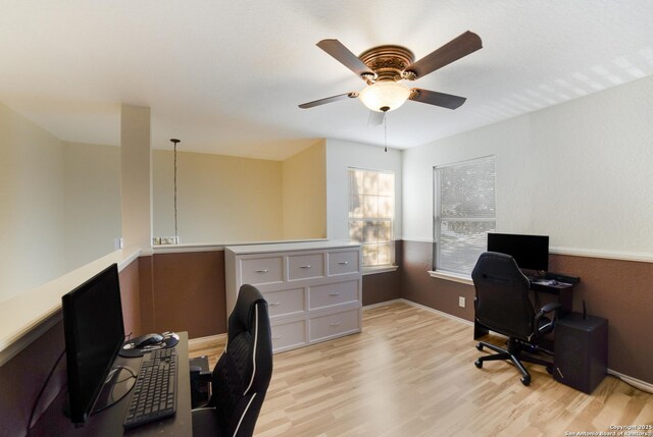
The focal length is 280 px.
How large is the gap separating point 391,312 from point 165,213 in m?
3.69

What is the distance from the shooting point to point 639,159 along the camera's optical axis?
2.19m

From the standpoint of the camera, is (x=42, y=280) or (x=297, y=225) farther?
(x=297, y=225)

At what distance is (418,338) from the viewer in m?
3.06

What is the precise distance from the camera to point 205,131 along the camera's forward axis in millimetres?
3428

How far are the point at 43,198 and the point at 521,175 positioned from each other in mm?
5275

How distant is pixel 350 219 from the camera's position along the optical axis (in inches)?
156

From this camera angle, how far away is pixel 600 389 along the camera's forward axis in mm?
2150

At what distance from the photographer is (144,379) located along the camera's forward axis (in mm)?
1055

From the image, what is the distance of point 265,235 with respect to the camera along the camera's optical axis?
5.00 meters

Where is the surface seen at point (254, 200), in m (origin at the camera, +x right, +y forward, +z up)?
(-1.28, 4.93, 0.33)

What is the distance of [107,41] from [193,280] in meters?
2.22

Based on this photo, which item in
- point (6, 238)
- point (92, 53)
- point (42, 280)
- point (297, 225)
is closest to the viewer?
point (92, 53)

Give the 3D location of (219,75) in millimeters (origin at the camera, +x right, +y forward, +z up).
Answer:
(-803, 2082, 1076)

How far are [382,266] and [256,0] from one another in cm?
361

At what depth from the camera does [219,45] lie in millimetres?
1714

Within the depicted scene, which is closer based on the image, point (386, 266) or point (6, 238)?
point (6, 238)

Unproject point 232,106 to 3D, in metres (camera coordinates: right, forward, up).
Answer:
(-0.91, 2.65, 1.08)

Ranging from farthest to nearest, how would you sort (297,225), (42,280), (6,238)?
(297,225) > (42,280) > (6,238)

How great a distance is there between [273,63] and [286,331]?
7.88 ft

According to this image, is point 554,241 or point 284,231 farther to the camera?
point 284,231

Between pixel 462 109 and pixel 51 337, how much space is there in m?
3.30

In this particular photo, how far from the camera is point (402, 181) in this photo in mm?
4395
